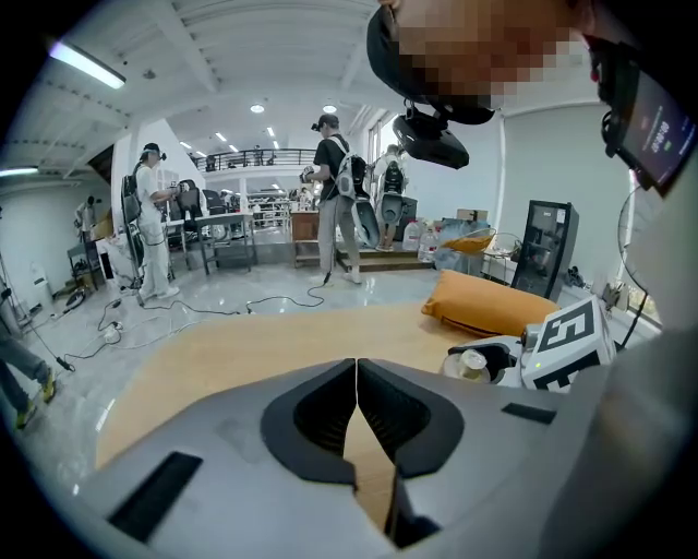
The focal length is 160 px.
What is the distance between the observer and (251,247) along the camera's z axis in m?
2.088

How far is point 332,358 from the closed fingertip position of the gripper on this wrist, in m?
0.176

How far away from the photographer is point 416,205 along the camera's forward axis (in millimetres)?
2882

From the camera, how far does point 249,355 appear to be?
0.819 ft

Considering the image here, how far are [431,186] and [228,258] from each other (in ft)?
12.186

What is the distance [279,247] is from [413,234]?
6.814ft

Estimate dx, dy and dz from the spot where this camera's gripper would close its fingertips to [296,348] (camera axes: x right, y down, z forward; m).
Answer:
(-0.108, 0.074, 0.167)

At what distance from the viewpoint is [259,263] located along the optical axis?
7.290 ft

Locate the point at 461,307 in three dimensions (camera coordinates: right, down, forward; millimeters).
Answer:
(231, 61, 304)

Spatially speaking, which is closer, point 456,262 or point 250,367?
point 250,367

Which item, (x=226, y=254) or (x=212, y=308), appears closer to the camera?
(x=212, y=308)

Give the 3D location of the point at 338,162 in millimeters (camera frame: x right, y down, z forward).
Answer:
(-101, -940, 1169)

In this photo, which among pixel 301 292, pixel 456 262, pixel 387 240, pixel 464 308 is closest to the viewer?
pixel 464 308

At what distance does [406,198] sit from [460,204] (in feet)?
3.151

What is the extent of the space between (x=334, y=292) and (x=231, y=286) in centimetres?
109.8

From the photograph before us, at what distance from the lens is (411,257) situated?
2.509 m

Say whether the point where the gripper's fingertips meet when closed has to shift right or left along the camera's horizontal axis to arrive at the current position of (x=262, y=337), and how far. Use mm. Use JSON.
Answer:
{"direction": "left", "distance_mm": 185}

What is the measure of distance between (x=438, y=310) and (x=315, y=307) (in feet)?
3.449

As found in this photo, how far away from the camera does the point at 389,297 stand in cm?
146.6

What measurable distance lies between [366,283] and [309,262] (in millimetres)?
939

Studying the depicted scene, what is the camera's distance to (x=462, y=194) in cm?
216.9

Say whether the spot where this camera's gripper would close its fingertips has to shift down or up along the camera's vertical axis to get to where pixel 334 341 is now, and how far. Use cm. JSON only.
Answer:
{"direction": "down", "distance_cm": 6.6}

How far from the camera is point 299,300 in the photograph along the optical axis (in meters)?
1.341

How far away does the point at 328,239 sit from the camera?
1454 mm

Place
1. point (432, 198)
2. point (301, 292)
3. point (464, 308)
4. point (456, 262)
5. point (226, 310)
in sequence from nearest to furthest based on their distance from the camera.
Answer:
point (464, 308) → point (226, 310) → point (301, 292) → point (456, 262) → point (432, 198)

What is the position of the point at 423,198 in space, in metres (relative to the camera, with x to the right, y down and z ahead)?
(1.509, -1.670, 3.074)

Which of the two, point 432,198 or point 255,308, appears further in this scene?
point 432,198
